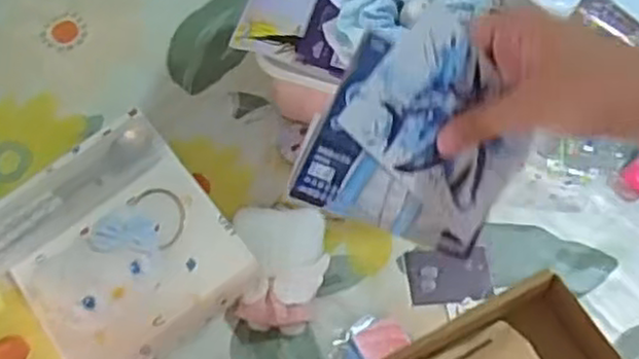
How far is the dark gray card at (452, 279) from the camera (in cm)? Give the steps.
Opposite edges: (407, 279), (490, 273)
Physical size ≈ 8.5 cm
Apparent size = √((490 - 407)² + (279 - 273)²) = 83 px
Focal length ≈ 740 px
Distance = focal length × physical size / apparent size = 740 × 8.5 / 83 = 75.8 cm
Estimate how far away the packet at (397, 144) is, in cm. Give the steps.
Opposite edges: (468, 12), (351, 219)
Physical size ≈ 14.0 cm
Apparent size = √((468 - 351)² + (219 - 12)²) = 238 px
Distance = focal length × physical size / apparent size = 740 × 14.0 / 238 = 43.5 cm
